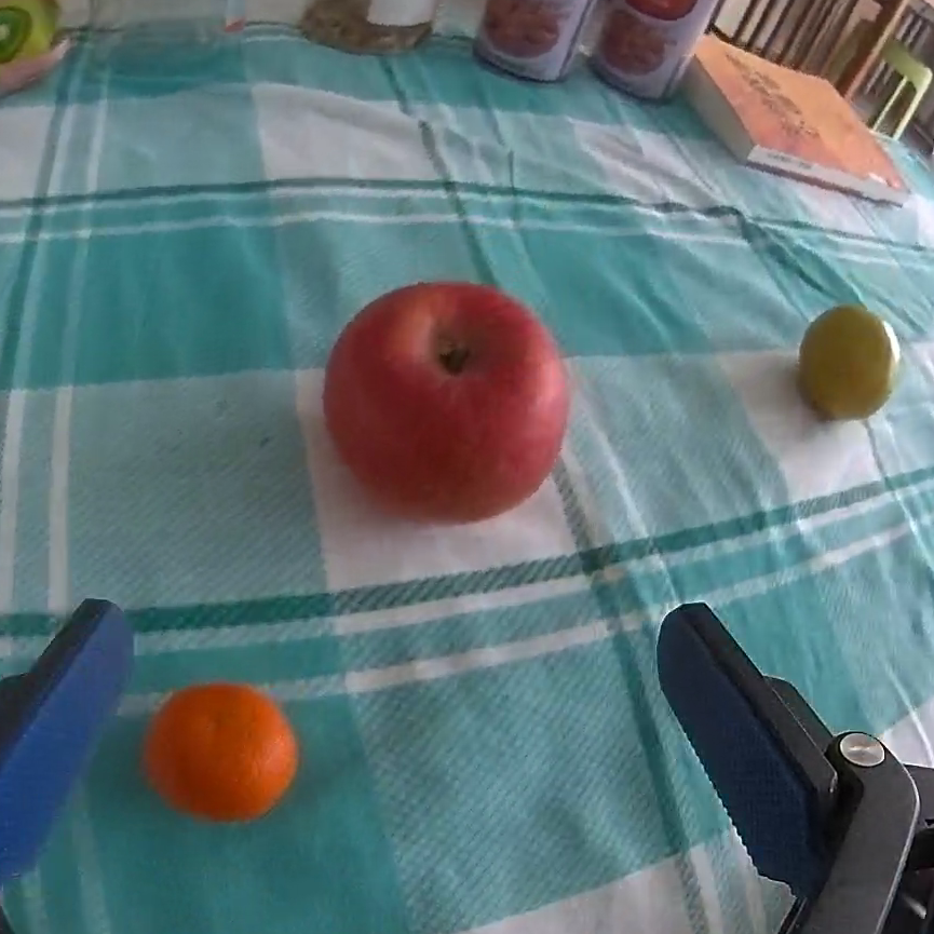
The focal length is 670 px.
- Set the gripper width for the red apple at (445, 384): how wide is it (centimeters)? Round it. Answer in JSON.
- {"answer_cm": 6}
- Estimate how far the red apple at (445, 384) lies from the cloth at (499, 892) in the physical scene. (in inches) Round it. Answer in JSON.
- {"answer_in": 5}
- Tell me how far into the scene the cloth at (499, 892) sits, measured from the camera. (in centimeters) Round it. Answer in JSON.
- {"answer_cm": 14}
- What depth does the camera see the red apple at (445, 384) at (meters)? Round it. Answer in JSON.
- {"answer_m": 0.16}
